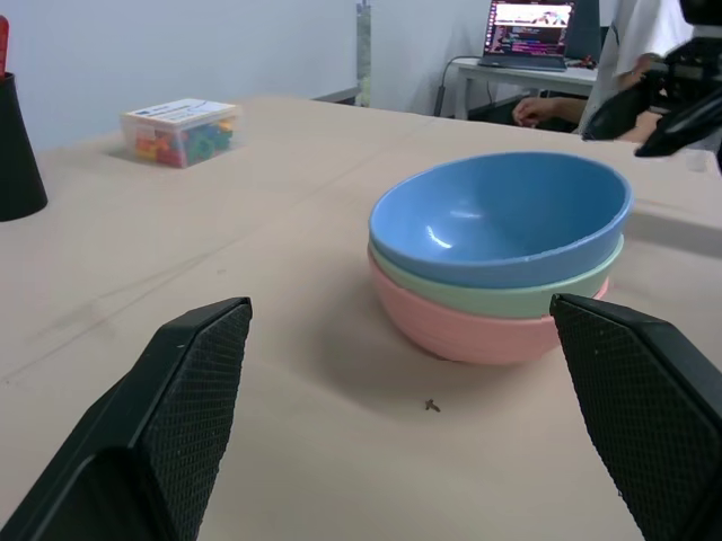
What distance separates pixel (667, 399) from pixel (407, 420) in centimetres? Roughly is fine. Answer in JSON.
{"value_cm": 17}
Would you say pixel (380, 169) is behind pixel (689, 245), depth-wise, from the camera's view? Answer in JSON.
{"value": true}
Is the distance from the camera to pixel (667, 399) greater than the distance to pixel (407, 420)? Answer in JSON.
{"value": false}
